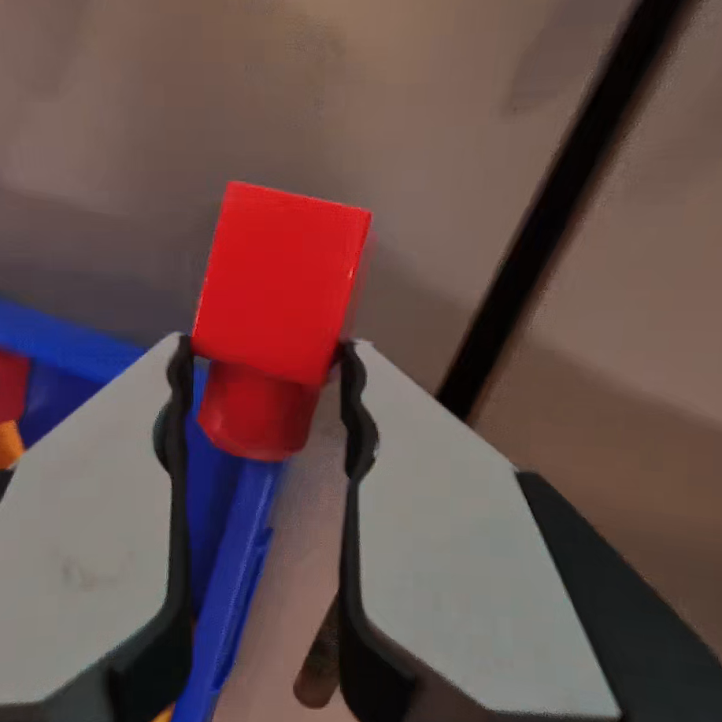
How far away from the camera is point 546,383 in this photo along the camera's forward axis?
0.950 feet

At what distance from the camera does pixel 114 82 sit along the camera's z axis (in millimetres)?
297

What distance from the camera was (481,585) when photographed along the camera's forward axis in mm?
77

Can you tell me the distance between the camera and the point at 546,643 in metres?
0.071

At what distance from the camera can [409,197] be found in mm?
287

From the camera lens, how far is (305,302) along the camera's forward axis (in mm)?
133

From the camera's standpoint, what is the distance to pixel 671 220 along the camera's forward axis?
0.904 ft

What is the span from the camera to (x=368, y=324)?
0.973 feet
